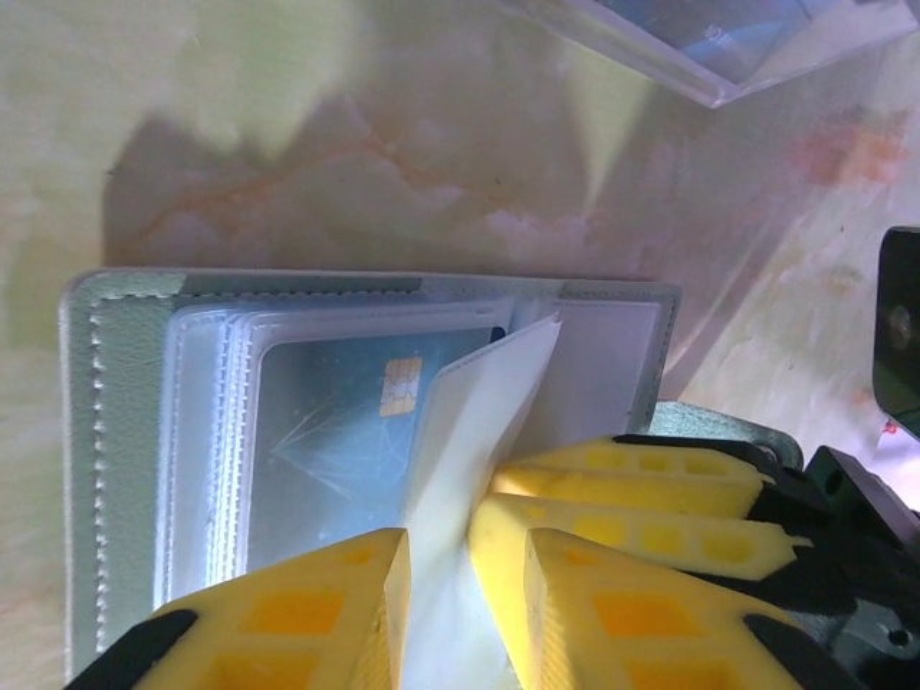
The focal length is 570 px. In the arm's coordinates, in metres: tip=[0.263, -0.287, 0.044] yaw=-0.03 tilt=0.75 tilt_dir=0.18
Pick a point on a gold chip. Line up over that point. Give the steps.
Gold chip: pixel (401, 387)
Going straight down, the gripper lands at: (423, 489)
Offset right in the image: about 0.000 m
Offset up in the image: about 0.018 m
Image right, in the arm's axes = (cos(yaw), sin(yaw)) = (cos(-0.03), sin(-0.03)) = (1.000, -0.030)
Image up, in the arm's axes = (-sin(yaw), cos(yaw)) = (0.030, 1.000)
Move = offset right * image right + offset up * image up = 0.000 * (1.000, -0.030) + 0.018 * (0.030, 1.000) = (0.001, 0.018) m
Target = tip + move = (0.263, -0.287) + (0.001, 0.018) = (0.264, -0.269) m
Length of the move = sqrt(0.001^2 + 0.018^2) = 0.018 m
Lined up before moving (within 0.02 m)? 0.018 < 0.02, so yes
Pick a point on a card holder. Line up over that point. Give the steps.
Card holder: pixel (122, 433)
Going straight down, the gripper lands at: (423, 489)
Offset right in the image: about -0.043 m
Offset up in the image: about 0.023 m
Image right, in the arm's axes = (cos(yaw), sin(yaw)) = (cos(-0.03), sin(-0.03)) = (1.000, -0.030)
Image up, in the arm's axes = (-sin(yaw), cos(yaw)) = (0.030, 1.000)
Move = offset right * image right + offset up * image up = -0.043 * (1.000, -0.030) + 0.023 * (0.030, 1.000) = (-0.042, 0.024) m
Target = tip + move = (0.263, -0.287) + (-0.042, 0.024) = (0.221, -0.263) m
Length of the move = sqrt((-0.042)^2 + 0.024^2) = 0.048 m
Lined up before moving (within 0.02 m)? 0.048 >= 0.02, so no
